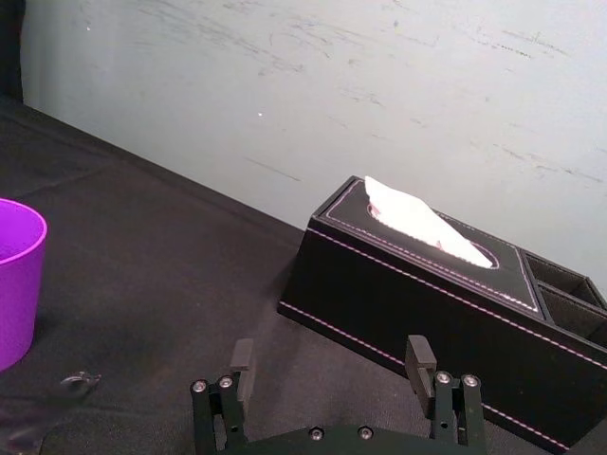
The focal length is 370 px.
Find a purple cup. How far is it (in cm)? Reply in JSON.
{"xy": [14, 275], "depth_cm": 17.3}
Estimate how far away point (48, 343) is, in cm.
22.7
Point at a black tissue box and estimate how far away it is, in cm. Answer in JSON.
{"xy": [427, 285], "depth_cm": 25.6}
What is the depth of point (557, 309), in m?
0.296
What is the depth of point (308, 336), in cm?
30.1
